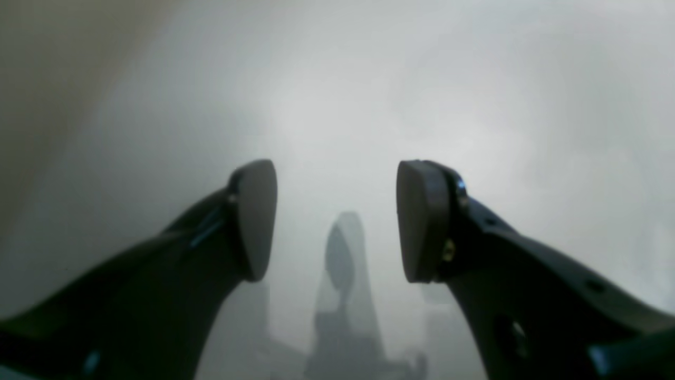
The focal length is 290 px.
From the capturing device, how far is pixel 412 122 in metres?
0.168

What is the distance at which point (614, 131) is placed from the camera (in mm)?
154

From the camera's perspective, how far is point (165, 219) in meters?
0.176

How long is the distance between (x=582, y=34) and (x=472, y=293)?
0.586 ft

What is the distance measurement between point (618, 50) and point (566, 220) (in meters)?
0.104

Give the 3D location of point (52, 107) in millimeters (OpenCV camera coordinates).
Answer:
(-200, -59, 194)

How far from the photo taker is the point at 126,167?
0.597 ft

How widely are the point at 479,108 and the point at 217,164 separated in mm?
160

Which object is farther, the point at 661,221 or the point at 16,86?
the point at 16,86

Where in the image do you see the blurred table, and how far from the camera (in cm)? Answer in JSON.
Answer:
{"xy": [338, 106], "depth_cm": 17.4}

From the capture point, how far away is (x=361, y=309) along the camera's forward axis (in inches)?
6.26

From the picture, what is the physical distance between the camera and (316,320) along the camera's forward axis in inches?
6.32

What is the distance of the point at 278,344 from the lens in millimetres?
161

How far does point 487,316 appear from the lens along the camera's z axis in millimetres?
74

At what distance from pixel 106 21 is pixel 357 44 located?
0.586 ft

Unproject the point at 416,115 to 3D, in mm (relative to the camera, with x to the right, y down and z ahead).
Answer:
(43, -45, 168)
